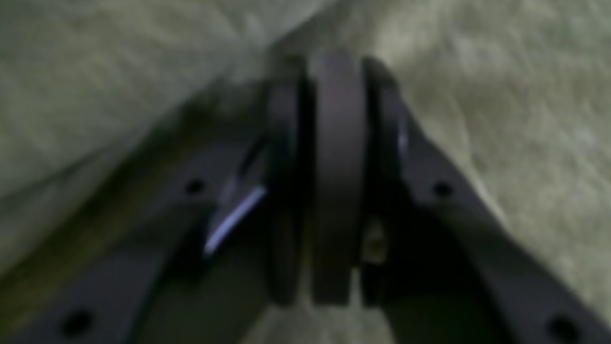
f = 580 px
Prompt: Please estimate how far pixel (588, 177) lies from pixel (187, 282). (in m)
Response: 0.09

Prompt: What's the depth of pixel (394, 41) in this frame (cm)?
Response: 12

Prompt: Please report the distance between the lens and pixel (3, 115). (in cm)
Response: 12

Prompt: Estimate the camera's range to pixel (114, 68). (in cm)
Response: 12

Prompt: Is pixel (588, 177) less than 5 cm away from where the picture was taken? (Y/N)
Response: N

